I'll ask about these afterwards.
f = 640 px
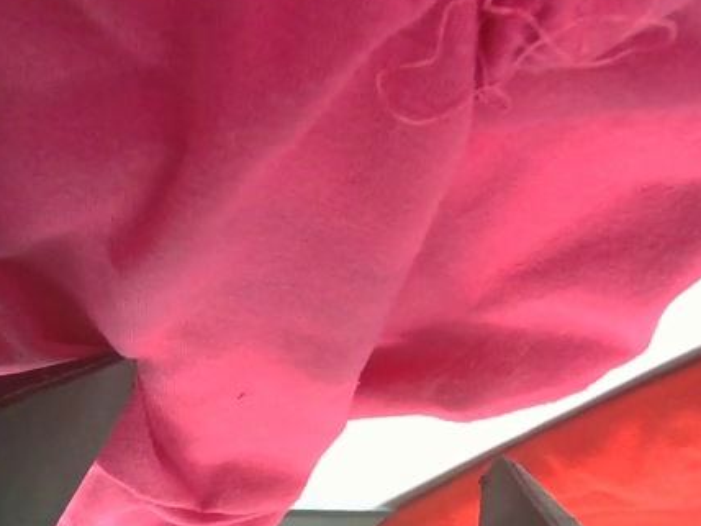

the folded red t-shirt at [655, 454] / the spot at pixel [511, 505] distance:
16.2 cm
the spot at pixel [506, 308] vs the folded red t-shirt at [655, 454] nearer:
The spot at pixel [506, 308]
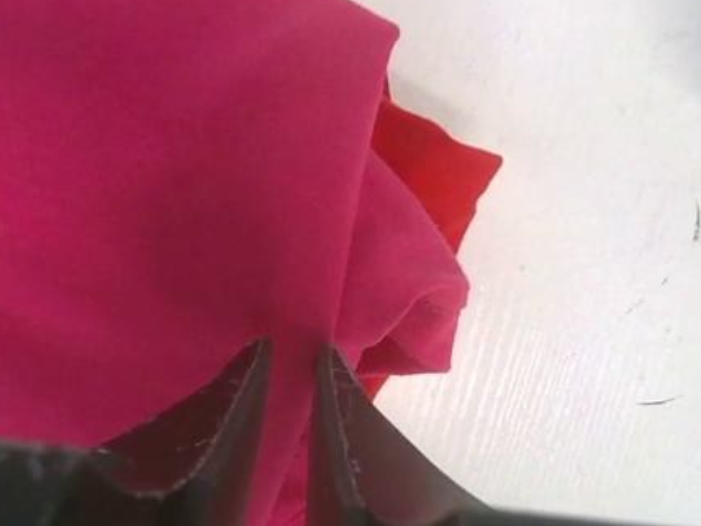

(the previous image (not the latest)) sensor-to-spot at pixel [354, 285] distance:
12.6 cm
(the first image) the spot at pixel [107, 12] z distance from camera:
8.5 cm
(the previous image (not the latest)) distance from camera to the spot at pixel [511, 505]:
11.4 cm
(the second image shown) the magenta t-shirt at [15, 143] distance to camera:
17.0 cm
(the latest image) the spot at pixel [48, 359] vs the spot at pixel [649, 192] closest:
The spot at pixel [48, 359]
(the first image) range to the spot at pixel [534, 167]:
12.3 cm
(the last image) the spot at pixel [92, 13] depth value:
16.8 cm
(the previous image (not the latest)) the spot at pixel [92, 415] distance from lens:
11.9 cm
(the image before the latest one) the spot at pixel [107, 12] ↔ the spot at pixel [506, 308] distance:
10.5 cm
